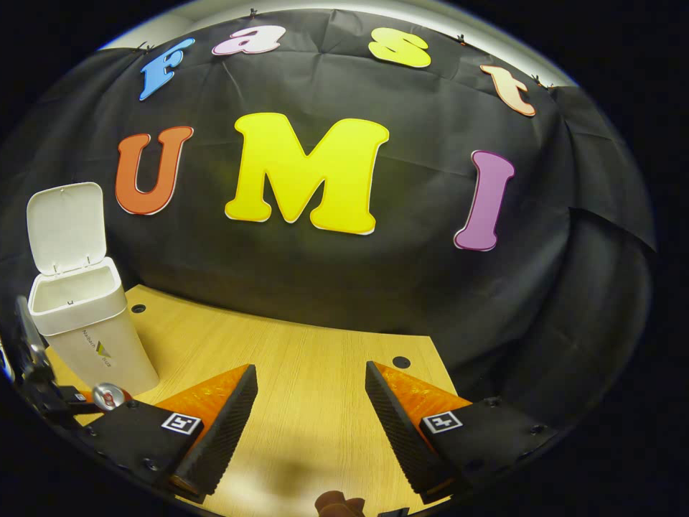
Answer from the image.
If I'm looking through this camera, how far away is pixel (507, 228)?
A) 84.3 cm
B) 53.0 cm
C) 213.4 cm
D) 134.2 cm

B

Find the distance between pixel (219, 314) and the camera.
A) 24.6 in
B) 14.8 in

A

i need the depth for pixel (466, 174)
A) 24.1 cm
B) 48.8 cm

B

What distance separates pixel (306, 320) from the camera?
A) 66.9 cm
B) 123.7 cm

A

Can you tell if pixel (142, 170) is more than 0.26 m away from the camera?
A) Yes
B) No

A

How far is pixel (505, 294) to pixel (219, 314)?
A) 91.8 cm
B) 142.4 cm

A

